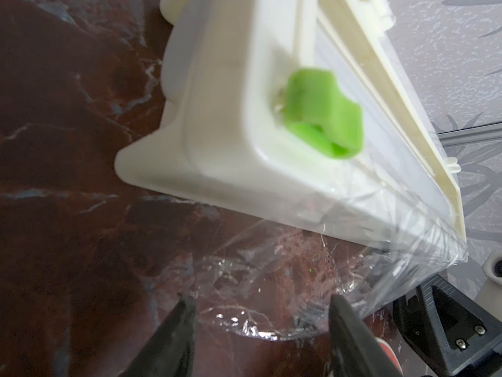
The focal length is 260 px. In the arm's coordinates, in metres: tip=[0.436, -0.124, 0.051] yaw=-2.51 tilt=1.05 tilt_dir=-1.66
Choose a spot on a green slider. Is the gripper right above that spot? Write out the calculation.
Green slider: pixel (321, 114)
Going straight down, the gripper lands at: (199, 293)
Offset right in the image ≈ -0.038 m (as if seen from straight overhead; perspective puts the point's pixel right of the landing spot)
Offset up in the image ≈ 0.045 m
Image right, in the arm's axes = (cos(yaw), sin(yaw)) = (cos(-2.51), sin(-2.51)) = (-0.807, -0.590)
Image up, in the arm's axes = (-sin(yaw), cos(yaw)) = (0.590, -0.807)
Move = offset right × image right + offset up × image up = -0.038 × (-0.807, -0.590) + 0.045 × (0.590, -0.807) = (0.057, -0.014) m
Goal = tip + move = (0.436, -0.124) + (0.057, -0.014) = (0.493, -0.138) m
Distance to move = √(0.057² + (-0.014)²) = 0.059 m
Lined up (within 0.02 m)? 0.059 ≥ 0.02, so no
